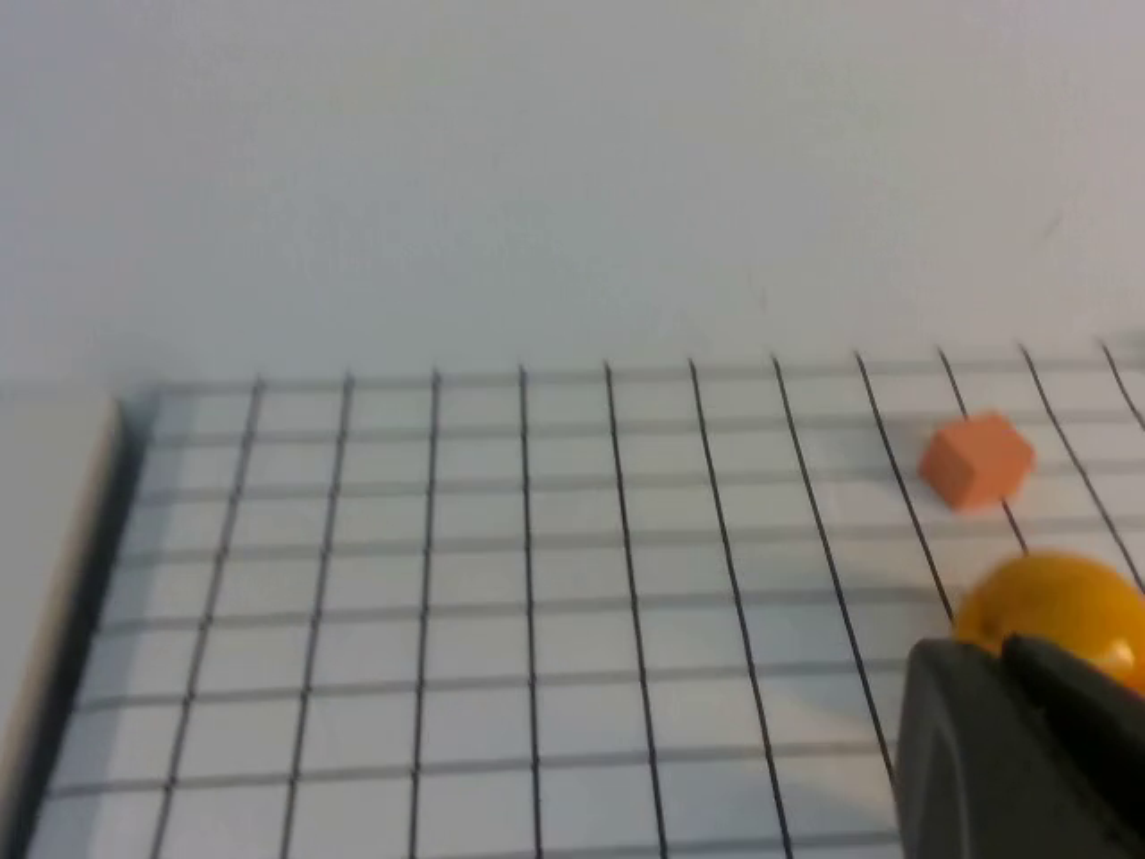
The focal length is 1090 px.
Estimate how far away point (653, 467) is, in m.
0.606
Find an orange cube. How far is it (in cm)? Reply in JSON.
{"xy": [975, 459], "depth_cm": 56.4}
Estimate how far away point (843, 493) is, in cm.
59.6
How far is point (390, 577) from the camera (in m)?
0.549
